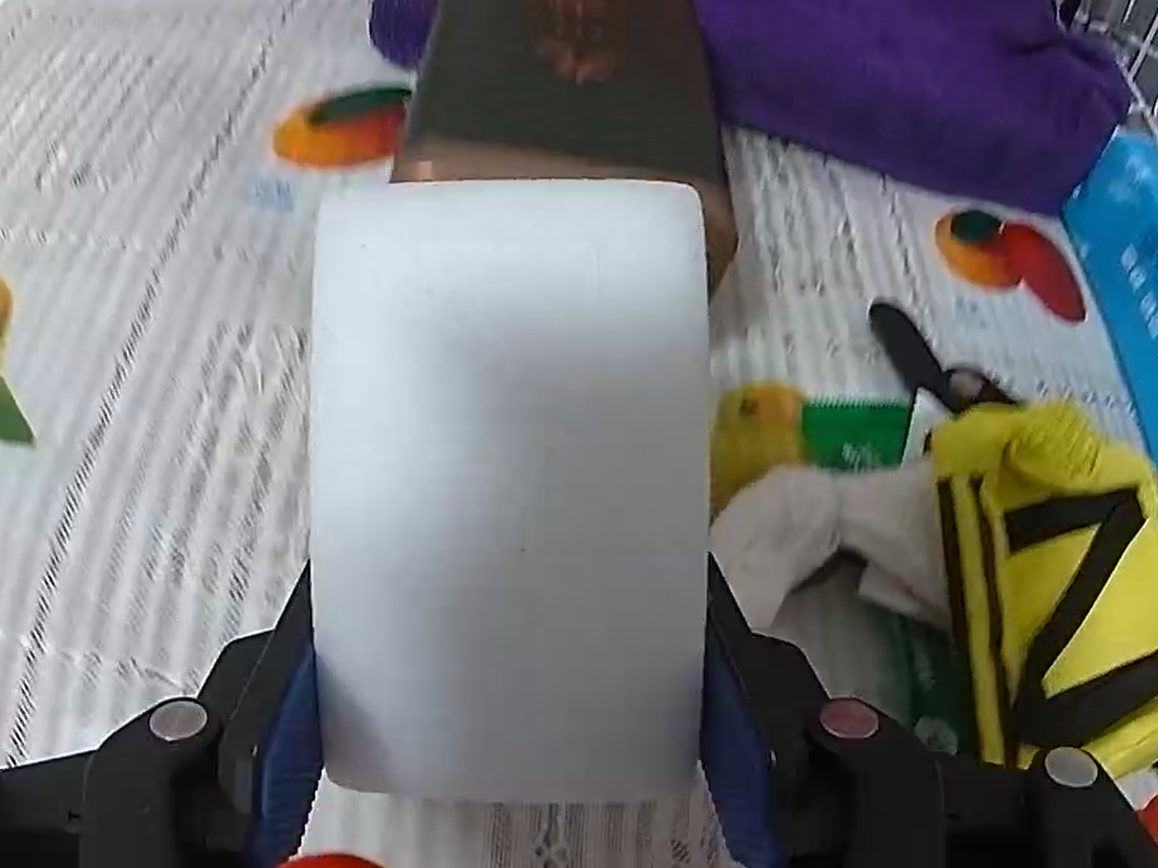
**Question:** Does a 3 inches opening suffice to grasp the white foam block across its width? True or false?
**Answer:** True

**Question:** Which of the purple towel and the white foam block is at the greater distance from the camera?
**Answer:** The purple towel

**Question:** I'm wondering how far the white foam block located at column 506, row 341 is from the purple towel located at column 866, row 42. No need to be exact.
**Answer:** 13 inches

